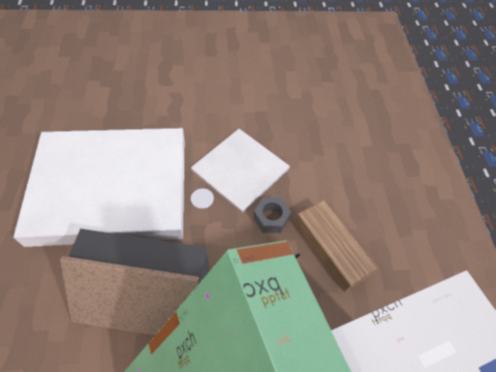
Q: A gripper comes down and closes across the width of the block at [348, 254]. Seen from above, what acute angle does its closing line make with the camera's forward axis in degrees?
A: 59°.
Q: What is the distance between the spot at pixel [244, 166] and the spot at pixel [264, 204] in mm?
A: 60 millimeters.
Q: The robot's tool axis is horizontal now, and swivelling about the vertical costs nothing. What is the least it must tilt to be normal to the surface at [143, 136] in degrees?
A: 90°.
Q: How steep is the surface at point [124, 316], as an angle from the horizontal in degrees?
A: 62°.
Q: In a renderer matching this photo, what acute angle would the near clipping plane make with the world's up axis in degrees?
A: 58°.
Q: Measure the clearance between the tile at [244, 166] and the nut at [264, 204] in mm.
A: 9 millimeters.
